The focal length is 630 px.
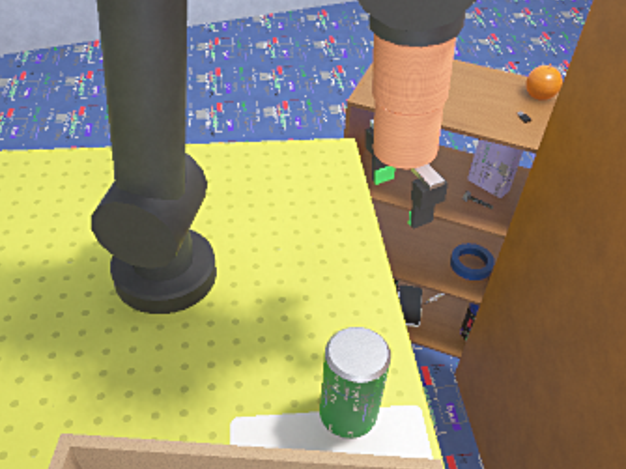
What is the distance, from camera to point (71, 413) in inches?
27.00

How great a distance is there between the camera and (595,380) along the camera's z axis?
986mm

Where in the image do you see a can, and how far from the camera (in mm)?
[354,382], 593 mm

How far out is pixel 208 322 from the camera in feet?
2.570

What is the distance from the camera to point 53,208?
36.26 inches
